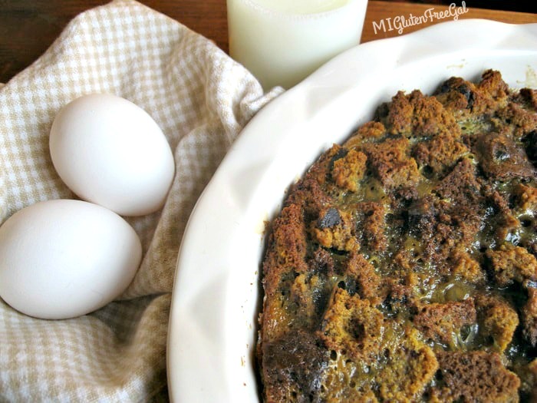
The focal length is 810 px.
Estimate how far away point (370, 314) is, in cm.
28.6
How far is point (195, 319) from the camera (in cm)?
28.4
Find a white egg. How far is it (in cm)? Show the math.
Position in the image: (112, 153)
Opposite edges: (61, 109), (164, 199)
Span in pixels = √((164 - 61)² + (199 - 109)²) = 137 px
Actual span ≈ 5.6 cm
Depth = focal length · actual span / span in pixels = 810 · 5.6 / 137 = 33.1 cm
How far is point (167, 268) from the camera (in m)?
0.331
